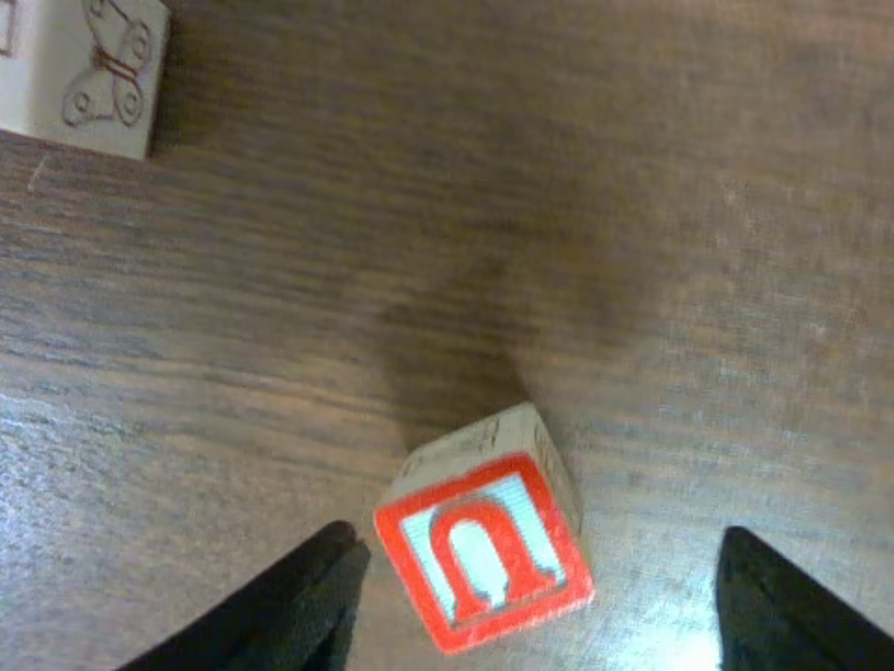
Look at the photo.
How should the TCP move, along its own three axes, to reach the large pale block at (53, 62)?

3.0 in left, 2.8 in up, 1.2 in forward.

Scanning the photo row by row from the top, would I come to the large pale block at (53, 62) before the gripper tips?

Yes.

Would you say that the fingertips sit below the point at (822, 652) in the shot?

No.

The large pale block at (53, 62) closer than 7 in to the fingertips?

Yes.

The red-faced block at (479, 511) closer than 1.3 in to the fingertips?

Yes.

